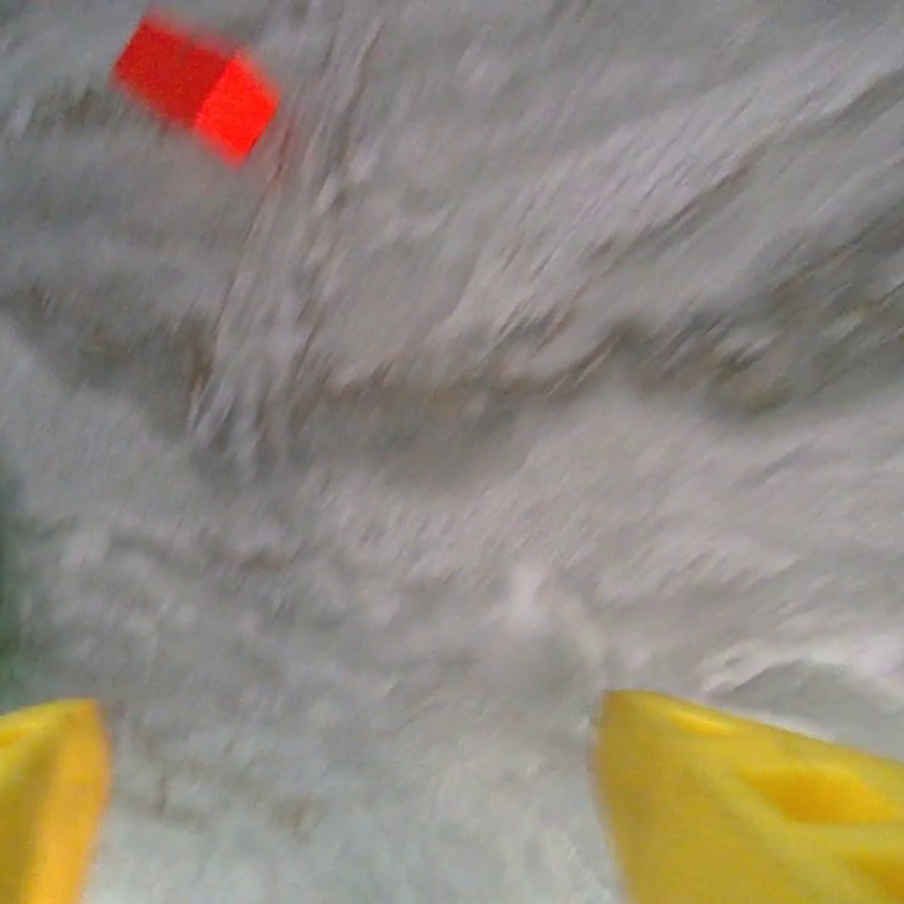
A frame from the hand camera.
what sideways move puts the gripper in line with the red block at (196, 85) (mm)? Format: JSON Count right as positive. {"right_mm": -54}
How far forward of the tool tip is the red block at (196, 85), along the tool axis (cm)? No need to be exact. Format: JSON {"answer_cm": 23}
